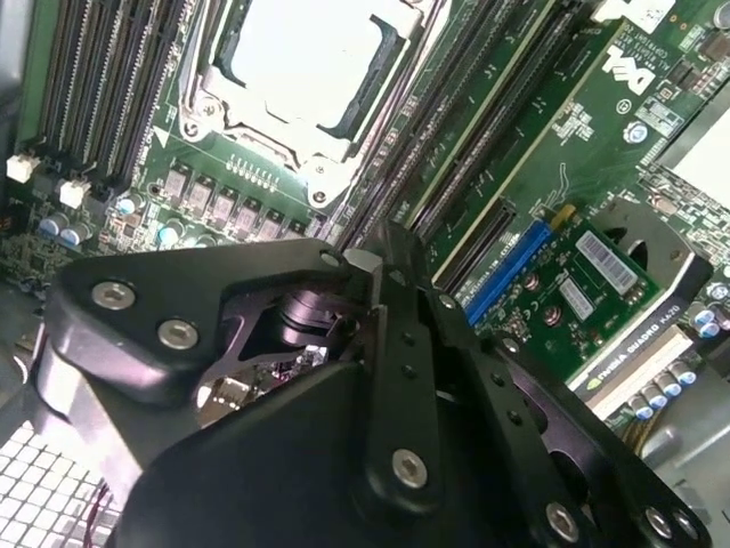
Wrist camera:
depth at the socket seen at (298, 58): 15.5 centimetres
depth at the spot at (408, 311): 11.2 centimetres
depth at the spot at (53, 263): 20.9 centimetres
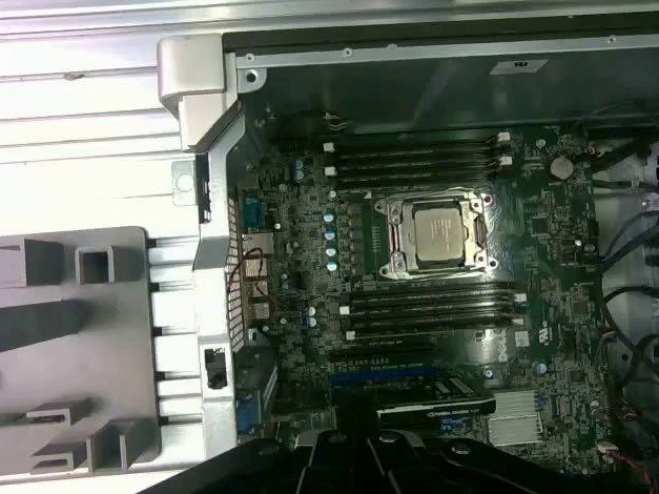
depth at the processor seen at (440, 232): 35.3 centimetres
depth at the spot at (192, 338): 36.9 centimetres
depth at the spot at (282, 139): 35.9 centimetres
